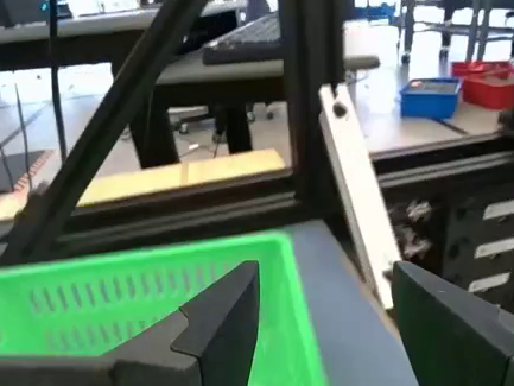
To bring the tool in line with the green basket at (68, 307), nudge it left.
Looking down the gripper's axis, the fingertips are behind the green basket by 2.7 inches.
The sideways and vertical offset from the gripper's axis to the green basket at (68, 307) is 4.7 inches left and 2.1 inches down.
